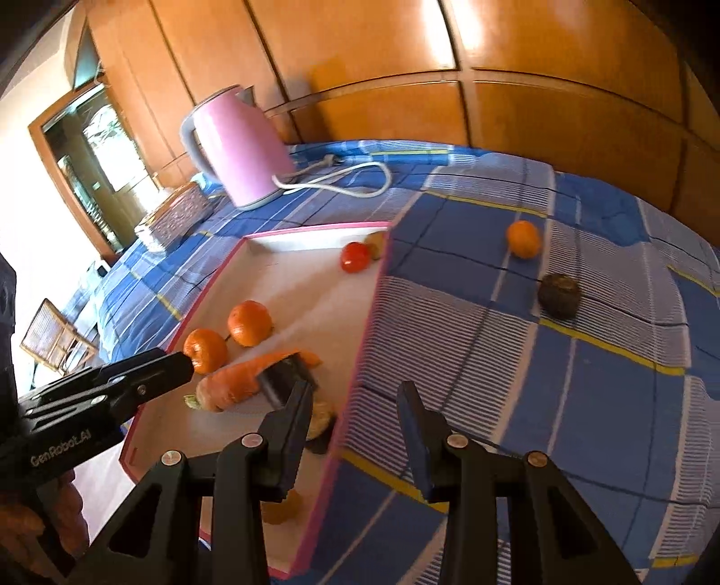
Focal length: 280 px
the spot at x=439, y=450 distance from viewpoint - 7.4 cm
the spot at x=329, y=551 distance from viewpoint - 12.2 cm
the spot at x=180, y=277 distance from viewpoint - 39.8 cm
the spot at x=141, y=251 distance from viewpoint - 64.0 cm
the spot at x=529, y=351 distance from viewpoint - 17.6 cm
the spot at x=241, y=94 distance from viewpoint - 33.3 cm
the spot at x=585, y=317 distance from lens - 17.6 cm
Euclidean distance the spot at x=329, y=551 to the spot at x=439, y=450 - 12.1 cm
